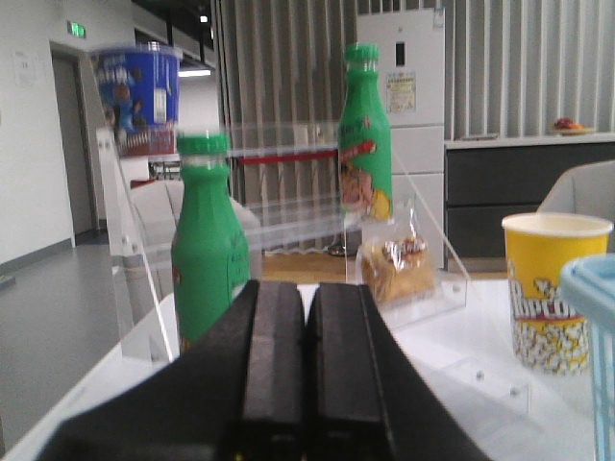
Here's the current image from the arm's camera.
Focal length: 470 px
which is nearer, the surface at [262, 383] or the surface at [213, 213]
the surface at [262, 383]

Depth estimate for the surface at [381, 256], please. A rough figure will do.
20 in

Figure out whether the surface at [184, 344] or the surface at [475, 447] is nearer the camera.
the surface at [475, 447]

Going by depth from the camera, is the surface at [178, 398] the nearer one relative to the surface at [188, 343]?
yes

